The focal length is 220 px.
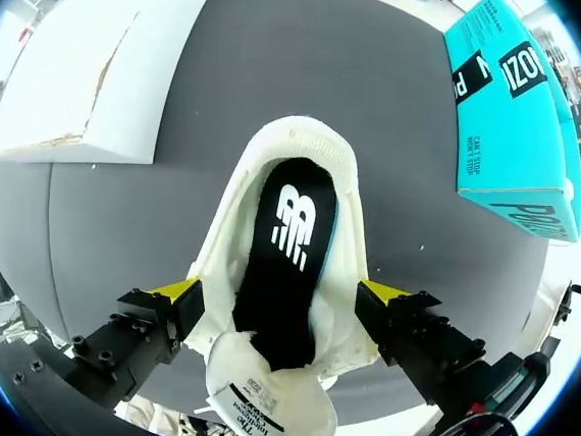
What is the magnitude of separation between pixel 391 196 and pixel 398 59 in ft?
0.57

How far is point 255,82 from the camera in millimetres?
180

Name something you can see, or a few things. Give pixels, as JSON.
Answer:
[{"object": "black insole", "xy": [284, 262]}, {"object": "shoe", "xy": [289, 231]}, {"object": "tongue", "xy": [264, 405]}]

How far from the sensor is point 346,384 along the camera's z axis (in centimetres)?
22.4

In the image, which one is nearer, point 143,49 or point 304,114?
point 143,49

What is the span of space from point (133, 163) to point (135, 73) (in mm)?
97

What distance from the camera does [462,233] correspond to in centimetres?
21.7

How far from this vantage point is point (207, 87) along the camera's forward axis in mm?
176

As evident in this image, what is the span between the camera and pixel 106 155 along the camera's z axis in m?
0.13

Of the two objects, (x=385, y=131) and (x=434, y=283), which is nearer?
(x=385, y=131)

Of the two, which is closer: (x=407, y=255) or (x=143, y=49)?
(x=143, y=49)

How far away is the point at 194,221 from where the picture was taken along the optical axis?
18.8 cm

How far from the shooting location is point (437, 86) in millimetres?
196

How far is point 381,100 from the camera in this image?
0.19m

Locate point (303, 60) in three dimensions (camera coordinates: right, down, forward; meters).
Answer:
(0.015, -0.163, 0.181)

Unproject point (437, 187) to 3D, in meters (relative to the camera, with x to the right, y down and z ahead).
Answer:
(0.172, -0.032, 0.207)

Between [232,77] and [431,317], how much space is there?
0.24 meters

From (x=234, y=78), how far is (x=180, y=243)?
0.17 meters
